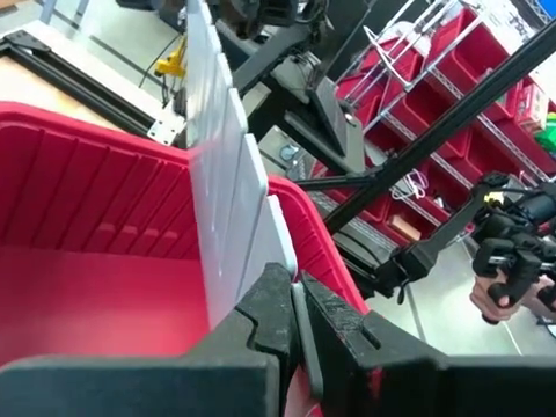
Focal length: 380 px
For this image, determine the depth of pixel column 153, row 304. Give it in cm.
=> 51.3
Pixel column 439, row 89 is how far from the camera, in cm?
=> 216.1
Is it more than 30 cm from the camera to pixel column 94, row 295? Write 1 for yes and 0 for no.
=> 1
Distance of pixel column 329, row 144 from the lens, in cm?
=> 128.9
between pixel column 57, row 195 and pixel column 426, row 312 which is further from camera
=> pixel column 426, row 312
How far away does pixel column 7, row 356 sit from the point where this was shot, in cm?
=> 37.0
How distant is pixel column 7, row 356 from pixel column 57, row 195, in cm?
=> 17.6
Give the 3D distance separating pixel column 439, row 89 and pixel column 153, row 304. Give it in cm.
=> 212.7
